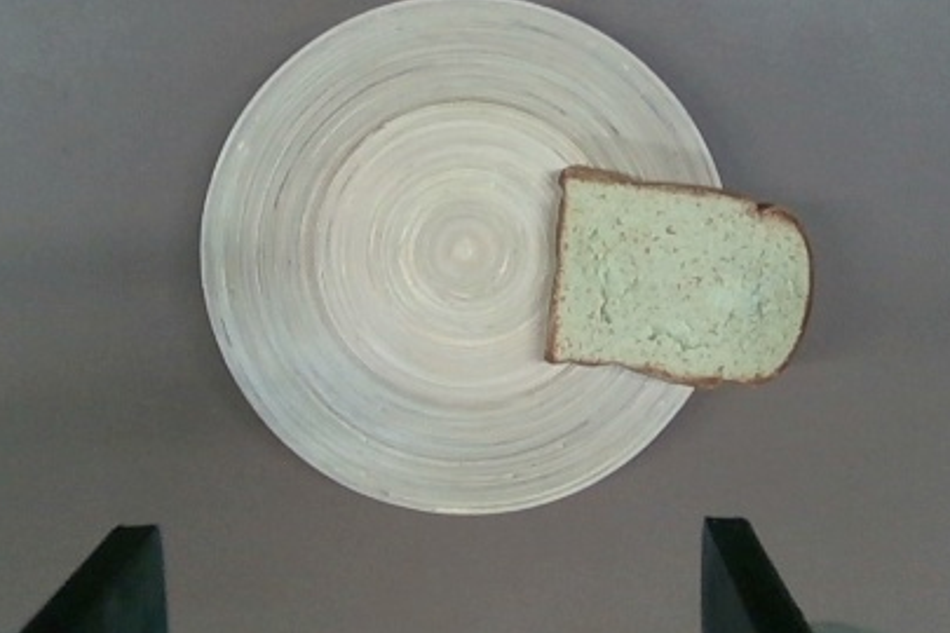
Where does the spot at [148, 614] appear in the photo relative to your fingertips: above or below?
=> below
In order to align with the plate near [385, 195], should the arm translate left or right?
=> left
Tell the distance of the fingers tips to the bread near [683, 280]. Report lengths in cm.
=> 35.6
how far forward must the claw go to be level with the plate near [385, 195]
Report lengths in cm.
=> 37.9
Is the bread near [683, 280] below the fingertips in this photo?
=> no
